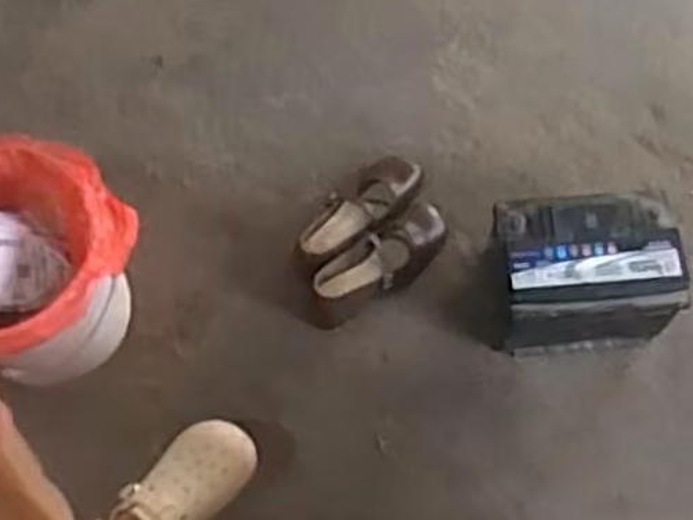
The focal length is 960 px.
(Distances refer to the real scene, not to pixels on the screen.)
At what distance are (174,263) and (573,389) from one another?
0.606m

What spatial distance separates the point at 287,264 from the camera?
138.1 cm

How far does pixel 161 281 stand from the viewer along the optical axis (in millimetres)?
1419

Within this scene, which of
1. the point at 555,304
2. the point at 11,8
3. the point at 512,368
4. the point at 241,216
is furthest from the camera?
the point at 11,8

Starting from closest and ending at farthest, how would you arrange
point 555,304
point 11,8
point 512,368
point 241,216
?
point 555,304 → point 512,368 → point 241,216 → point 11,8

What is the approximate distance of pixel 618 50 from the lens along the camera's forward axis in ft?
4.855

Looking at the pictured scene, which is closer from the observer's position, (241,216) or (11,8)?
(241,216)

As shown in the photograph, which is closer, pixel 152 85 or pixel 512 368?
pixel 512 368

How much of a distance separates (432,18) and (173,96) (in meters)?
0.438

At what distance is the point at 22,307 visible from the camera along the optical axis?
1.190m

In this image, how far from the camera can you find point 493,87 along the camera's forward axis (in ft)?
4.934

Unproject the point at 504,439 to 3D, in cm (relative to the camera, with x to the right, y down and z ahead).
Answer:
(21.4, 24.4, 129.4)

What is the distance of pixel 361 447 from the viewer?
1.308 metres

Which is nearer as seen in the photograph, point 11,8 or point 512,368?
point 512,368

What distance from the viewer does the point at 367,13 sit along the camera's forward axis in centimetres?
159.0

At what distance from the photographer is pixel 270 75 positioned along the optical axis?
5.015ft

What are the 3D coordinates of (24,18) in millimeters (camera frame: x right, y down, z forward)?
(-547, -410, 1648)

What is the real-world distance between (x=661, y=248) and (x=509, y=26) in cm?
52.7

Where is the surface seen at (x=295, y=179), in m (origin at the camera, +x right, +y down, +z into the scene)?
(-0.079, -0.124, 1.476)

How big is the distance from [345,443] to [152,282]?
1.222 ft

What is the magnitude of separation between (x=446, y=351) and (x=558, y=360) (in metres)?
0.155

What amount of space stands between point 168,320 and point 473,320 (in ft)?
1.420

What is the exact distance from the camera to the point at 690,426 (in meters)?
1.262
